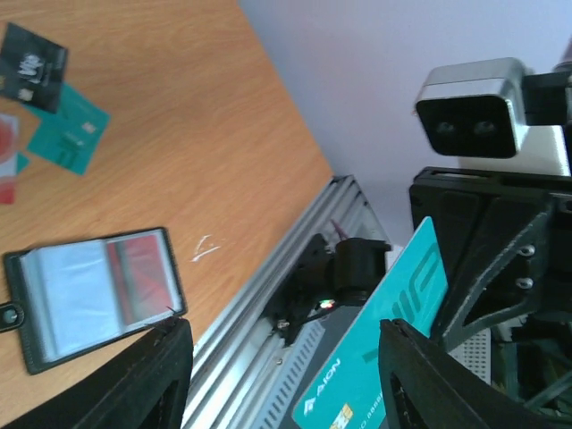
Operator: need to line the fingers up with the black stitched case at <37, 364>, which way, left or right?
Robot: Left.
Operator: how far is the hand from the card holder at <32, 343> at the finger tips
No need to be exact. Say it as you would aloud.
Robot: Thirty centimetres.
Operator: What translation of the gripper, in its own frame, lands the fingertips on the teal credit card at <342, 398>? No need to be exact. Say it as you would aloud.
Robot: Right two centimetres, down three centimetres, forward zero centimetres.
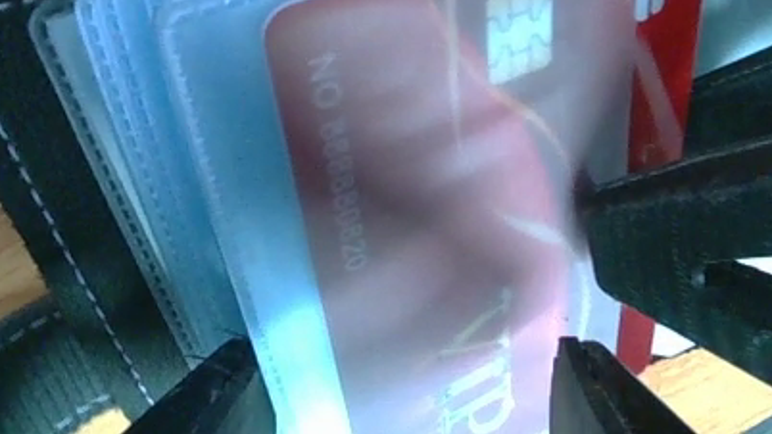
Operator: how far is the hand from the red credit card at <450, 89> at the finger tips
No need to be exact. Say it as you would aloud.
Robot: Four centimetres.
